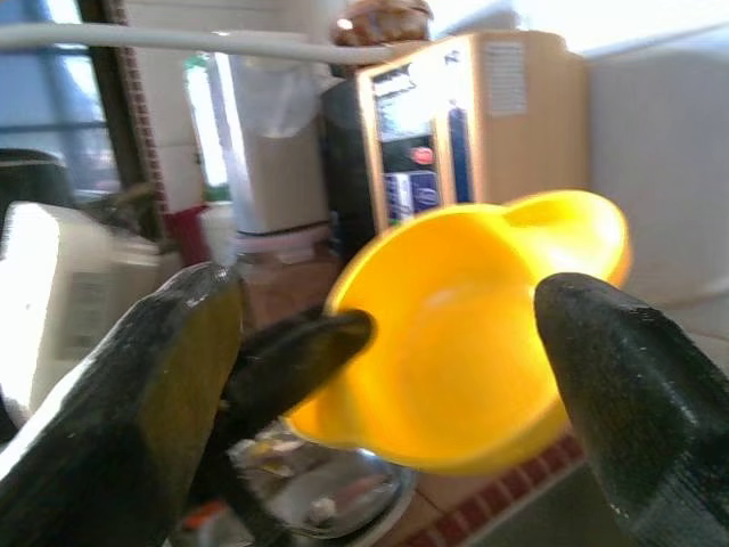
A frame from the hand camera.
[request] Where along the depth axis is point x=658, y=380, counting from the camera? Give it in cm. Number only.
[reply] 6.1
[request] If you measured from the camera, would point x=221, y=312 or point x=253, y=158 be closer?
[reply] point x=221, y=312
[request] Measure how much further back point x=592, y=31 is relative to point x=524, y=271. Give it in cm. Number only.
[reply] 20.8
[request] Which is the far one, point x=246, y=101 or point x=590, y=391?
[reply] point x=246, y=101
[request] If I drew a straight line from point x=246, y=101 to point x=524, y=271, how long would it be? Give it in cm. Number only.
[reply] 39.6
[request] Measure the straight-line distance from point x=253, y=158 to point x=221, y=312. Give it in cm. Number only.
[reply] 43.6
